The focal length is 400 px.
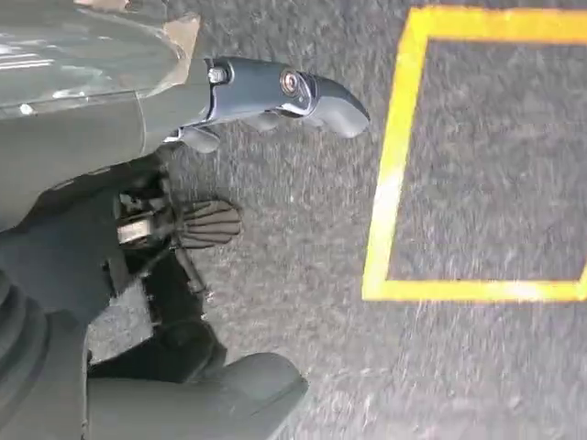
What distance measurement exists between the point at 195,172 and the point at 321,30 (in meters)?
0.266

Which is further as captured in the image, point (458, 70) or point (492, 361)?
point (492, 361)

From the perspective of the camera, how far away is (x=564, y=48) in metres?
0.573

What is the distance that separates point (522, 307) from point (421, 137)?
0.391 metres

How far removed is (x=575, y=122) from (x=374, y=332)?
462 millimetres

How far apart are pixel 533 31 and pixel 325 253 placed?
1.410ft

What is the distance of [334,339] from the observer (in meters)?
0.738

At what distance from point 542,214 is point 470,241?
0.122 metres

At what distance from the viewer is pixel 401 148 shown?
609 millimetres

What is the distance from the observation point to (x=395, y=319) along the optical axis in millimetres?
732

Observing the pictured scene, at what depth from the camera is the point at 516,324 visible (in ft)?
2.495

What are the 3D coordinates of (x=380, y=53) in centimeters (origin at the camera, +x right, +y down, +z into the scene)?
(11.8, -22.8, 55.2)

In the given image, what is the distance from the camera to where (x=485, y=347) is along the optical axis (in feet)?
2.544

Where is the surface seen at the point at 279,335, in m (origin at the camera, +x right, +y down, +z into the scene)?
(-0.027, 0.210, 0.724)

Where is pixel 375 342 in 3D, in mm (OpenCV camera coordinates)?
(151, 228, 748)

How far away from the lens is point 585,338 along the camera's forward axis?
0.788m

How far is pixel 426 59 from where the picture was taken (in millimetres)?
561

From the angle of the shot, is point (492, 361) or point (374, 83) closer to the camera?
point (374, 83)

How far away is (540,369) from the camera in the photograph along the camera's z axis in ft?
2.663

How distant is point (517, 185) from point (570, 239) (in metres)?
0.153
